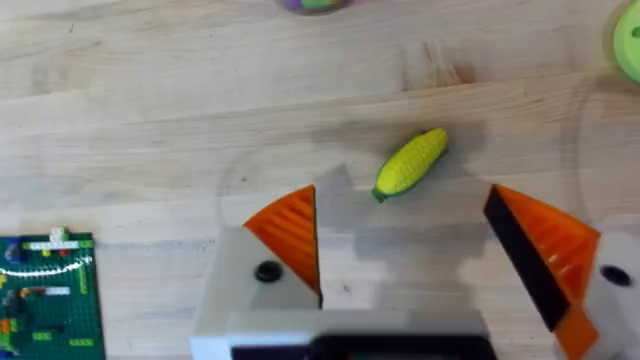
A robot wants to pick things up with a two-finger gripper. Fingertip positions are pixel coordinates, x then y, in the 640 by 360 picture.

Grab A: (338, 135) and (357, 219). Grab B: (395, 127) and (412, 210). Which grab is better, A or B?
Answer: B

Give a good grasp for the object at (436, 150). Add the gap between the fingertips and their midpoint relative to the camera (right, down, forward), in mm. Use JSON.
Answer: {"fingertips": [[389, 143], [427, 187]], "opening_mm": 58, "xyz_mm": [91, -18, 364]}

